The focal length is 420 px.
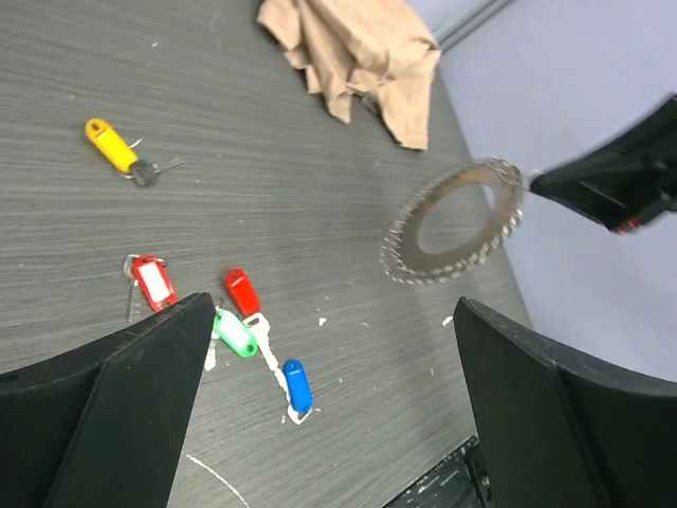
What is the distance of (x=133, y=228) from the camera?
0.33 metres

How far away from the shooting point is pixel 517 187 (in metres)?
0.35

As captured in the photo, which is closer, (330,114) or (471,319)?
(471,319)

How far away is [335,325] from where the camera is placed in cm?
44.4

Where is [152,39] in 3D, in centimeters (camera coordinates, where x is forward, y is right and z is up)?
(40.4, -18.3, 21.3)

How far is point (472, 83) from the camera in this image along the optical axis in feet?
2.91

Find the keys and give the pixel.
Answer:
(298,387)

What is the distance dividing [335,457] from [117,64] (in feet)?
1.35

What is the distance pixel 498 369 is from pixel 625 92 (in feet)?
2.64

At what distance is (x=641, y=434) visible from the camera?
0.191ft

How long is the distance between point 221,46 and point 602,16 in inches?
26.46

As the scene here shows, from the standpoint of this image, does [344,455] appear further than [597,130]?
No

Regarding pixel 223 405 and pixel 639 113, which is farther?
pixel 639 113

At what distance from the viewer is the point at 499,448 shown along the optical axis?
0.354ft

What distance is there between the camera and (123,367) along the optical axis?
3.40 inches

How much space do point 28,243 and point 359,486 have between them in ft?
1.14

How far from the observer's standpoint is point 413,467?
0.45 m

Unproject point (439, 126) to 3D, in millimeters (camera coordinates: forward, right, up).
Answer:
(790, 193, 247)
